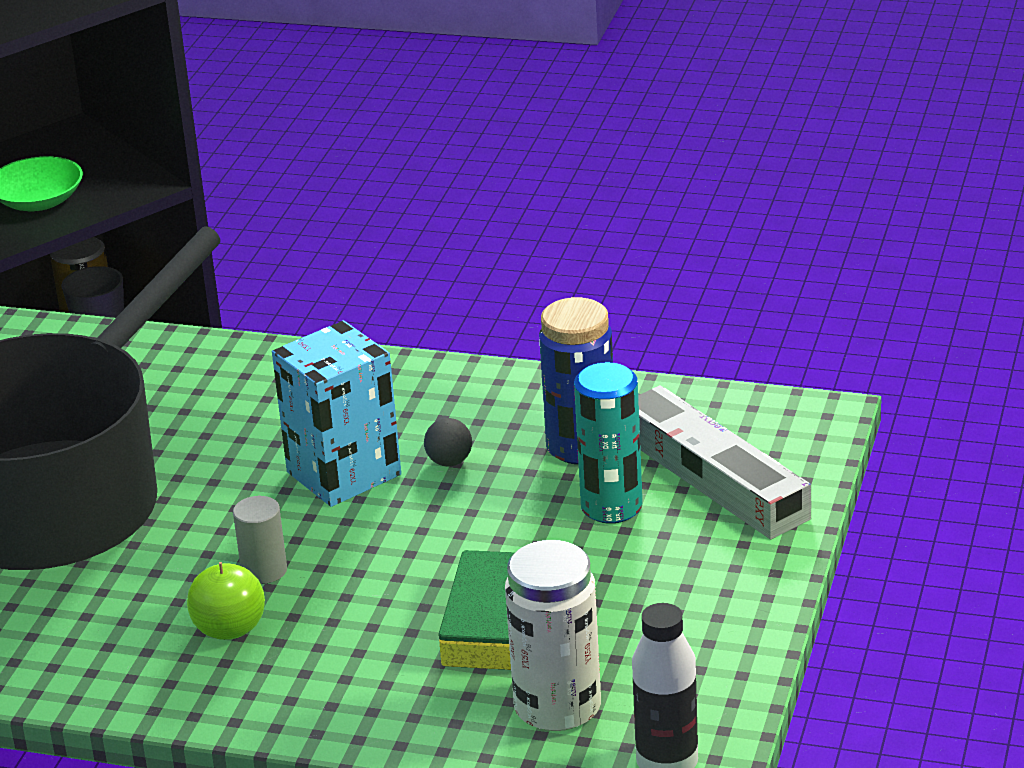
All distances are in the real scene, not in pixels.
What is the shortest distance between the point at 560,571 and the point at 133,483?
0.469 metres

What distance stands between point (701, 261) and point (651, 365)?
315mm

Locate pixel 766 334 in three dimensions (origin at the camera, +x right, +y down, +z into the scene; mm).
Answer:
(388, -75, 4133)

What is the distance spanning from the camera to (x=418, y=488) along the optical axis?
237.3cm

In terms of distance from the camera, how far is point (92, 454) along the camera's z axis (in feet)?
7.435

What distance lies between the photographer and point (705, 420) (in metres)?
2.368

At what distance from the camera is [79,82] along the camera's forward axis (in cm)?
361.2

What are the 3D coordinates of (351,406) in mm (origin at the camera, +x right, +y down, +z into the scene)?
(-137, 19, 2322)

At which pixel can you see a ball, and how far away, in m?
(448,442), 2.372 m

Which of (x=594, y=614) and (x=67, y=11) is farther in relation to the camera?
(x=67, y=11)

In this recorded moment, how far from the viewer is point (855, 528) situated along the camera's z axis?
145.68 inches

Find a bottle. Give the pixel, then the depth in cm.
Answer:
(664, 692), 198.9 cm

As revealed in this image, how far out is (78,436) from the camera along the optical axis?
2459 millimetres

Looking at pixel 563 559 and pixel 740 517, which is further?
pixel 740 517

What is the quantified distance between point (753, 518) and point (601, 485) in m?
0.131

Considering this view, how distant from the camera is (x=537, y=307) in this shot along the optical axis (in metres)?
4.239

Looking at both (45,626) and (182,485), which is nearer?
(45,626)

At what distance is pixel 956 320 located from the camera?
4135 millimetres

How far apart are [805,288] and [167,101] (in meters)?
1.236
